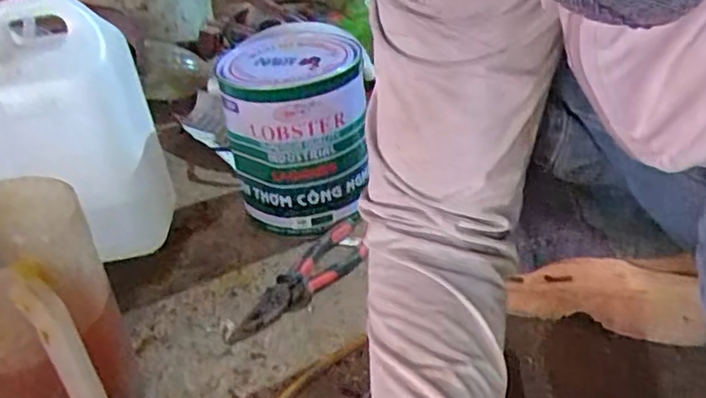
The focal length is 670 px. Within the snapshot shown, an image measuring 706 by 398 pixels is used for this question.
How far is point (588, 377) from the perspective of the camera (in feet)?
1.86

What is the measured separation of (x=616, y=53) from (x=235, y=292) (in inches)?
20.98

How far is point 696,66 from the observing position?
23.2 cm

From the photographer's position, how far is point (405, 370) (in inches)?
12.95

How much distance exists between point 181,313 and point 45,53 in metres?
0.29

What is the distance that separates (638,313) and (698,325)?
4.7 centimetres

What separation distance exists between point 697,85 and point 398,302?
0.18 m

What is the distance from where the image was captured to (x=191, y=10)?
120.3 cm

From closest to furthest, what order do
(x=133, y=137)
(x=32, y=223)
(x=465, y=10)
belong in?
1. (x=465, y=10)
2. (x=32, y=223)
3. (x=133, y=137)

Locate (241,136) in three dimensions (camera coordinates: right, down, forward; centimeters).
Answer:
(-11.9, -6.7, 71.5)

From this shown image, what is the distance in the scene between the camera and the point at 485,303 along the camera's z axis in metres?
0.36

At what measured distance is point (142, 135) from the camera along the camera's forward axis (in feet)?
2.37

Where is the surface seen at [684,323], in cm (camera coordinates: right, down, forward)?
(28.5, 10.7, 57.4)

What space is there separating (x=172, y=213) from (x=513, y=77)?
0.57m

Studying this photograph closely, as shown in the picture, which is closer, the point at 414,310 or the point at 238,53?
the point at 414,310

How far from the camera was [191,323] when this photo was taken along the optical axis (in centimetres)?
67.4

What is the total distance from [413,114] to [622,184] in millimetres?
207

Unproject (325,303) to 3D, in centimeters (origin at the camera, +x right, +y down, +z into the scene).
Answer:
(-2.8, 10.5, 67.5)

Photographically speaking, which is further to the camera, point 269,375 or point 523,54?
point 269,375

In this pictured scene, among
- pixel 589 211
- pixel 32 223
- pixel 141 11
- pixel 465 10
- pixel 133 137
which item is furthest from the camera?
pixel 141 11

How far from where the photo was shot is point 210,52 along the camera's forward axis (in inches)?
43.81

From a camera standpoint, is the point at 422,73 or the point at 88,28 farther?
the point at 88,28

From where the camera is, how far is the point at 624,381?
559 mm
